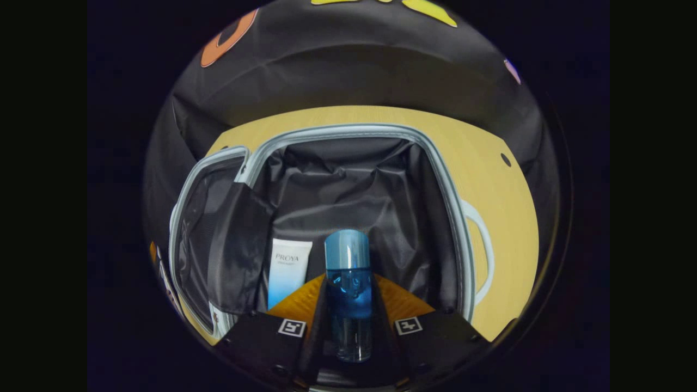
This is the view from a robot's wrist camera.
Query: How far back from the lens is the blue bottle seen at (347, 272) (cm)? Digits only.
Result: 12.5
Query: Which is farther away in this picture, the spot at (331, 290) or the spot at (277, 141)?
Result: spot at (277, 141)
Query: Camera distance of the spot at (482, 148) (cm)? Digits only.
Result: 34.2
